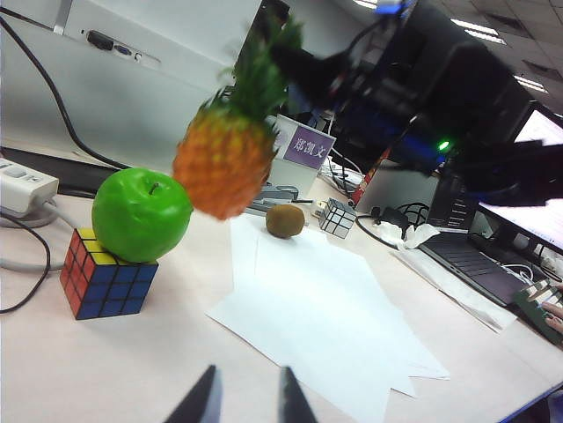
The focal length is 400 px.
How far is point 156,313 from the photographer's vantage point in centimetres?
39.2

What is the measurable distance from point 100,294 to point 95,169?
0.321 metres

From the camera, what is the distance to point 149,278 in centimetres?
36.5

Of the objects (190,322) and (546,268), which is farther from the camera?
(546,268)

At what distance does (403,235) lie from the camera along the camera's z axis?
104.1 cm

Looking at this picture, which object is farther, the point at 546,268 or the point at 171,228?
the point at 546,268

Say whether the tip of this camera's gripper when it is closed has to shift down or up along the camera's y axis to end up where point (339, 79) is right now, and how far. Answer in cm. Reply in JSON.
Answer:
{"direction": "up", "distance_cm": 16.4}

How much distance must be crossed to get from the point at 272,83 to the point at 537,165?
0.248 meters

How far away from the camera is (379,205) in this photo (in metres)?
1.192

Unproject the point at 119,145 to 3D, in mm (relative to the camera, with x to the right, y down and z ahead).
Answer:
(-286, -112, 675)

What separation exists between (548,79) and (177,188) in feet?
24.198

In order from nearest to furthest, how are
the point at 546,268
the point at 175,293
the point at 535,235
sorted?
the point at 175,293
the point at 535,235
the point at 546,268

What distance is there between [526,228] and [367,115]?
1.279m

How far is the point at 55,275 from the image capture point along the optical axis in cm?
37.7

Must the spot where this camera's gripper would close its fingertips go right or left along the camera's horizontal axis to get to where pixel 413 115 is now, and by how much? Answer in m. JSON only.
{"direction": "right", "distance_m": 0.127}

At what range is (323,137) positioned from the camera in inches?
35.19

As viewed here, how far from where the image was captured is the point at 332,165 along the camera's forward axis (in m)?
1.312

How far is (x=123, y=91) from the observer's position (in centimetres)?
63.0

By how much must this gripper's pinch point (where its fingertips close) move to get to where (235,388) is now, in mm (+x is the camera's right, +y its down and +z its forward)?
(-38, 116, 258)

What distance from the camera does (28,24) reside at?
1.696 feet

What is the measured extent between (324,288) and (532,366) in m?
0.418

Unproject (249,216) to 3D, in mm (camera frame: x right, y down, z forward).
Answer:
(-72, 7, 726)

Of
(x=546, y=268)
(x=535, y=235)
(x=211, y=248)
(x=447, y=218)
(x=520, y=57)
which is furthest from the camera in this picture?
(x=520, y=57)

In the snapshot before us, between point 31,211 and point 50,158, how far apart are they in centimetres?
18.7

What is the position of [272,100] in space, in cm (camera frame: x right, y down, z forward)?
(-1.7, -11.0, 39.5)

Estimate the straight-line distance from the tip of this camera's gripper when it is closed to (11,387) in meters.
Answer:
0.256

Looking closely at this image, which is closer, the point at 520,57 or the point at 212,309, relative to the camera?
the point at 212,309
